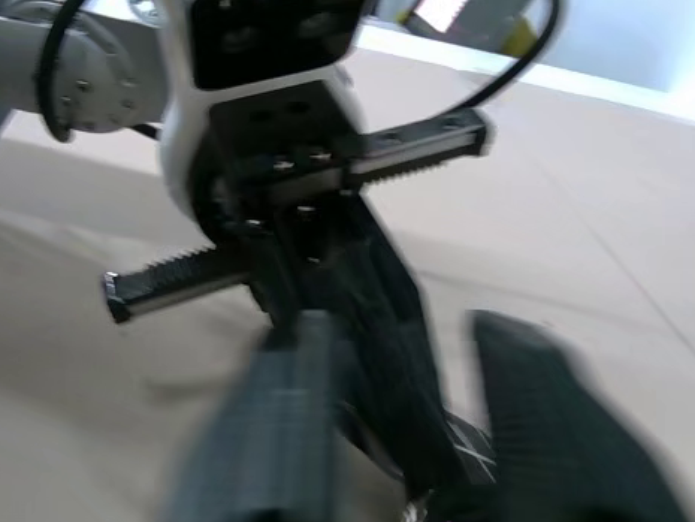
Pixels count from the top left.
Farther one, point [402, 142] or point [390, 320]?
Point [402, 142]

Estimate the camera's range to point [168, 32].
About 5.4 inches

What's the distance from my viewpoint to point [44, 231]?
About 10.9 inches

